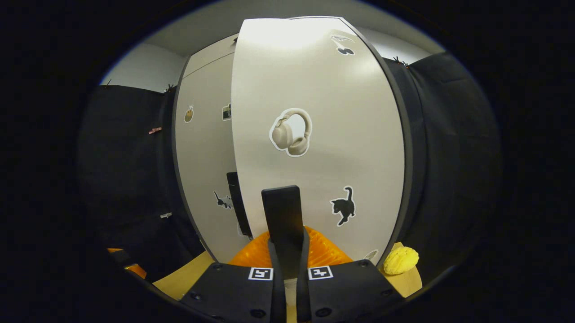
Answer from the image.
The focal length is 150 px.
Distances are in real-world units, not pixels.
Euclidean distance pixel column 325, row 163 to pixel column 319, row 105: 6.7 cm
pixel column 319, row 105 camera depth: 13.2 cm
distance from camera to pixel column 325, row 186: 14.2 cm
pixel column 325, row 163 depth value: 13.9 cm
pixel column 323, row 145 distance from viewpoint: 13.7 cm
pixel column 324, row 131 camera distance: 13.5 cm
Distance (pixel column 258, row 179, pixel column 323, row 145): 7.3 cm
